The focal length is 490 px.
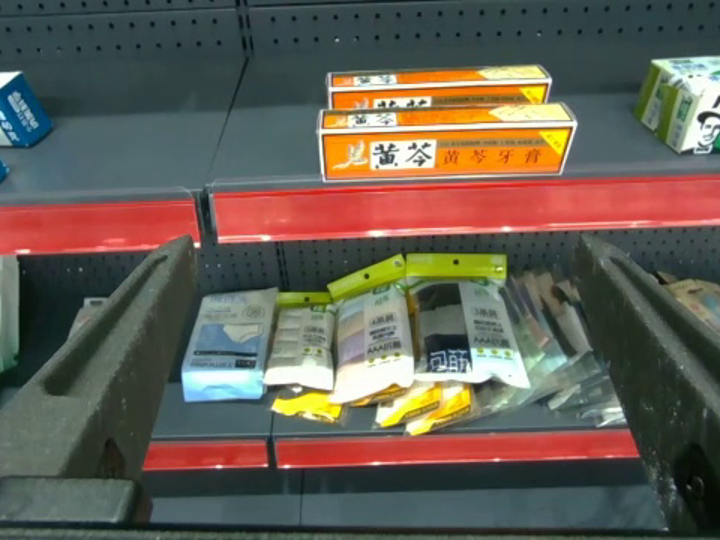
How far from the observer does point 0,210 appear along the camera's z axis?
1.207 feet

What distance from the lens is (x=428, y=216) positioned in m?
0.378

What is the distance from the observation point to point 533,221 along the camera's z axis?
0.388 metres

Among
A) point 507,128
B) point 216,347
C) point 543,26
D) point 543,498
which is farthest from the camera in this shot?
point 543,498

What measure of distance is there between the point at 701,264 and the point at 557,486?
49.8 centimetres

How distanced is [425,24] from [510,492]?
0.842 meters

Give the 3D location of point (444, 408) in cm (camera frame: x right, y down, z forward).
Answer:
(11.3, 18.6, 66.2)

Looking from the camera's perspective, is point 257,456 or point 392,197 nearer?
point 392,197

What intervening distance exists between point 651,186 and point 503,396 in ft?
1.205

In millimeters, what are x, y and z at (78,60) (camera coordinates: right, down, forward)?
(-349, -260, 595)

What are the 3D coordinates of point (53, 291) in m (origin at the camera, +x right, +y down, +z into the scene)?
(-0.546, 0.039, 0.853)

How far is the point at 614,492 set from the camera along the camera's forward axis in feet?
3.160

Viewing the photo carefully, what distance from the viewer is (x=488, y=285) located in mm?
780

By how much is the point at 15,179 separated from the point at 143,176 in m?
0.108

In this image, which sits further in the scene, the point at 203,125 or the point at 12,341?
the point at 12,341

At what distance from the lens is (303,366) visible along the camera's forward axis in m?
0.714

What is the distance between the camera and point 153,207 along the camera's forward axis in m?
0.373

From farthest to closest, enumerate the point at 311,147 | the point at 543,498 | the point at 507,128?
the point at 543,498 > the point at 311,147 > the point at 507,128

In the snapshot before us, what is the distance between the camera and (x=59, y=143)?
44.2 centimetres

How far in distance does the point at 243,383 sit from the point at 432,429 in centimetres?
27.8

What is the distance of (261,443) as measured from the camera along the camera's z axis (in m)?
0.684

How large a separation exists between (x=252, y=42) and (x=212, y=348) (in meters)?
0.431

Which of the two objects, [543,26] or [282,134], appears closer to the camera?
[282,134]
